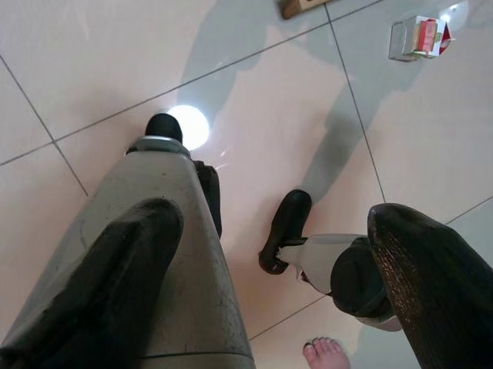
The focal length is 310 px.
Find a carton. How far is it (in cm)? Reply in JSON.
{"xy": [420, 37], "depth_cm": 63.1}
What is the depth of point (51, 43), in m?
0.517
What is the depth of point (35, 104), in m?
0.534
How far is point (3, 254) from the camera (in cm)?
57.4
